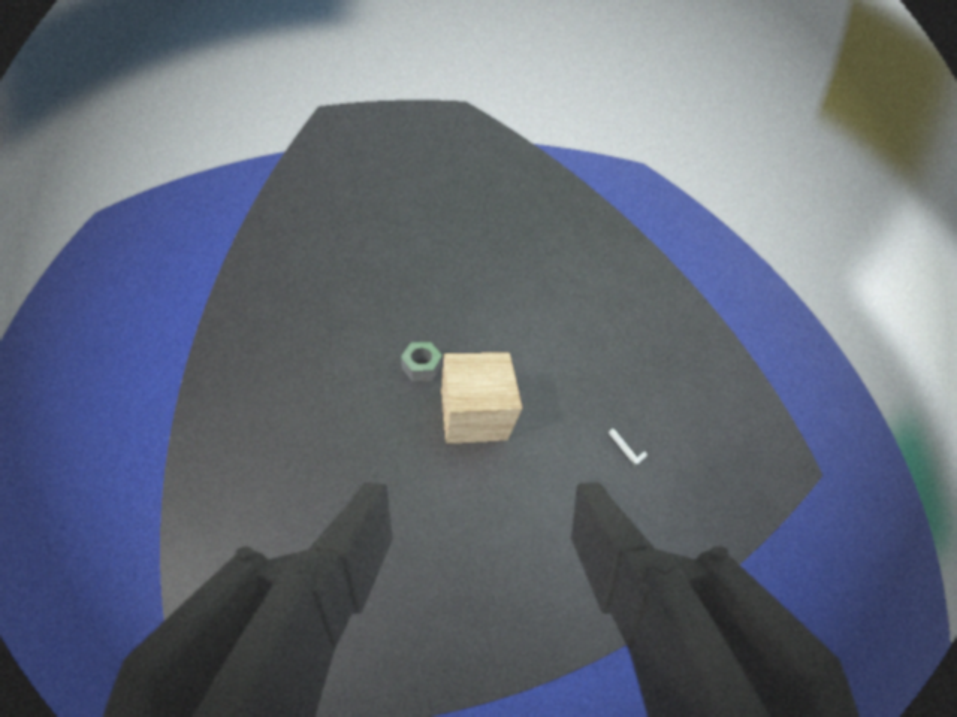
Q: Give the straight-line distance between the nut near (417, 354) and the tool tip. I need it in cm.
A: It's 22.9 cm.
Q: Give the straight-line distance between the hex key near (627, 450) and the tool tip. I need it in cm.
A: It's 22.4 cm.
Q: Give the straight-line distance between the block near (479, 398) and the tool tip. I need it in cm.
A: It's 14.1 cm.
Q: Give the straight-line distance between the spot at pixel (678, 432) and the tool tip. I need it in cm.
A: It's 28.8 cm.
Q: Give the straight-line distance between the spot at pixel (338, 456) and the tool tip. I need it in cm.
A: It's 18.7 cm.
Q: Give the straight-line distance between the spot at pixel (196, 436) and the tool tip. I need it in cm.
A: It's 29.0 cm.
